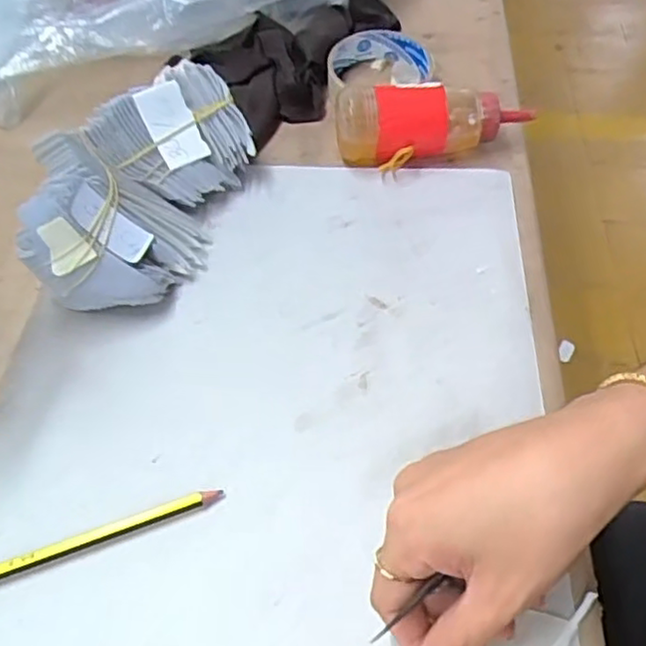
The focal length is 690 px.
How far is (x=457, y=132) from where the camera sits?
1.571 feet

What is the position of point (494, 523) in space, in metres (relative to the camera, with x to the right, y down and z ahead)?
(0.063, 0.074, 0.253)

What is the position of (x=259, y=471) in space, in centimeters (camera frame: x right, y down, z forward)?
(-3.3, 7.6, 35.2)

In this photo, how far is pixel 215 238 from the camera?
0.46 m

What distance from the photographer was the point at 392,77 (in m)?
0.56

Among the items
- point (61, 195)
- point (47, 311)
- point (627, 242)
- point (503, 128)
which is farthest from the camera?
point (627, 242)

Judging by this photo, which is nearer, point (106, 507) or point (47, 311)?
point (106, 507)

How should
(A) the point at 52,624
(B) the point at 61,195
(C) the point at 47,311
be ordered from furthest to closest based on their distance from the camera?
(C) the point at 47,311
(B) the point at 61,195
(A) the point at 52,624

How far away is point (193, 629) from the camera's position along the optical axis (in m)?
0.31

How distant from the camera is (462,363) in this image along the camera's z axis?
0.40 metres

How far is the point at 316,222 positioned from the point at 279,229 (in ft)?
0.08

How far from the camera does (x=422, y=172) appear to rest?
1.604 feet

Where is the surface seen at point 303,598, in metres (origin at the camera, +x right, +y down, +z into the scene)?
(-0.009, 0.128, 0.320)

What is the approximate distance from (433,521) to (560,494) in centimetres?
4.8

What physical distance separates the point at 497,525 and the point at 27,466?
0.794 ft

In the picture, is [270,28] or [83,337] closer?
[83,337]

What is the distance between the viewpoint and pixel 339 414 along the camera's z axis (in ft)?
1.23

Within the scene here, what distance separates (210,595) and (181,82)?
32.8 centimetres

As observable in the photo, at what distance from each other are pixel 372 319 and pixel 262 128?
20.1 centimetres

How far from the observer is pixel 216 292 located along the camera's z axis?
0.43 metres

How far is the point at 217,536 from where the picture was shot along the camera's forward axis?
13.09 inches

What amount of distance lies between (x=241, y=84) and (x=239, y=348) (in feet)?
0.83

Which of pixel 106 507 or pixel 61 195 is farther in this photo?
pixel 61 195
